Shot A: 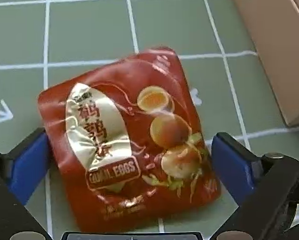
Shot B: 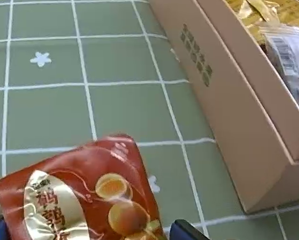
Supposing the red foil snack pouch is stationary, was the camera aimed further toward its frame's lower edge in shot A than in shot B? yes
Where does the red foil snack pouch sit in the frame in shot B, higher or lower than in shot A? lower
